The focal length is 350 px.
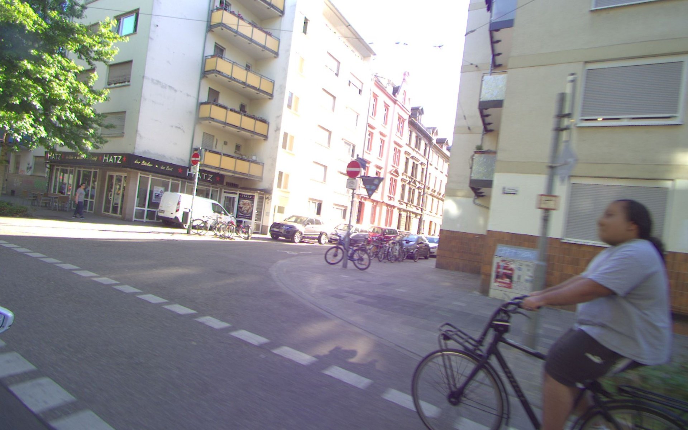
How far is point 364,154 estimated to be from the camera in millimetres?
34057

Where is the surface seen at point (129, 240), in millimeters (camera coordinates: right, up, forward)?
(-7462, -532, 12240)

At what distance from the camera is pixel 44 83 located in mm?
15306

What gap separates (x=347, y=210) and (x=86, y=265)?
26.2 meters

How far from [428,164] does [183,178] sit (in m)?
36.6

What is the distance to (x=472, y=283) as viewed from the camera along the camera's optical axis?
11729 mm

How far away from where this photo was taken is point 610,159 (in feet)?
27.4

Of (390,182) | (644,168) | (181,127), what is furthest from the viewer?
(390,182)

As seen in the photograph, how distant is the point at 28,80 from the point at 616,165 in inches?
796

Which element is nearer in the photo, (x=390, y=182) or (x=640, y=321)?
(x=640, y=321)

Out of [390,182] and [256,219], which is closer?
[256,219]

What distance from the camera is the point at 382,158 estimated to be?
37518 millimetres

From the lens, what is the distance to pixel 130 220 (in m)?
18.9

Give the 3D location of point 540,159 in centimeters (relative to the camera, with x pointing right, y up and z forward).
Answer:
(500, 160, 908)

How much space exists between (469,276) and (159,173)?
17129 millimetres

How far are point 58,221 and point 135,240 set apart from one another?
563cm

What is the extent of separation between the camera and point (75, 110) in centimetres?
1621

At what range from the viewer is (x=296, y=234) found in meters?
20.5

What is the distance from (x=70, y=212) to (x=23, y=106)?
5966mm

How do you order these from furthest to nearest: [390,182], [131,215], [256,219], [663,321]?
[390,182], [256,219], [131,215], [663,321]

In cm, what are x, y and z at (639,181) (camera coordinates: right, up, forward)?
(673, 95, 811)

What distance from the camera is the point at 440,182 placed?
185 ft

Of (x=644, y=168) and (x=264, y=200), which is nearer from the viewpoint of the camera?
(x=644, y=168)
